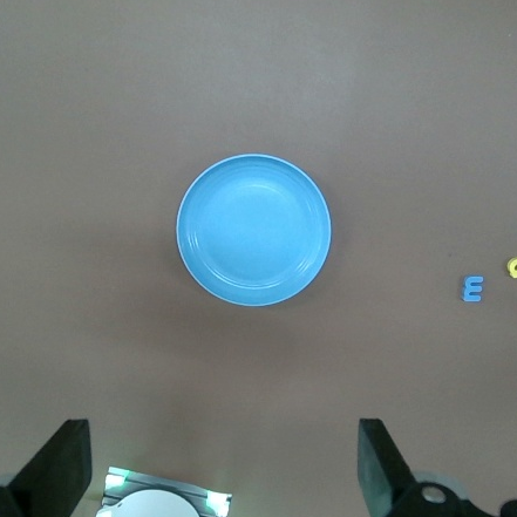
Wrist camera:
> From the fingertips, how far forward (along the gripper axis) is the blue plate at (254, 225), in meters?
I'd say 0.439 meters.
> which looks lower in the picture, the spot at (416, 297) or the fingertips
In the picture, the fingertips appear lower than the spot at (416, 297).
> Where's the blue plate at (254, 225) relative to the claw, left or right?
Pretty sure it's right.
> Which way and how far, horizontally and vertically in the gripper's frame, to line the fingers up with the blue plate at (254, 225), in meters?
Shift 0.010 meters to the right and 0.065 meters up.
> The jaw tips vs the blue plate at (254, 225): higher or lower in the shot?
The jaw tips are lower in the shot.
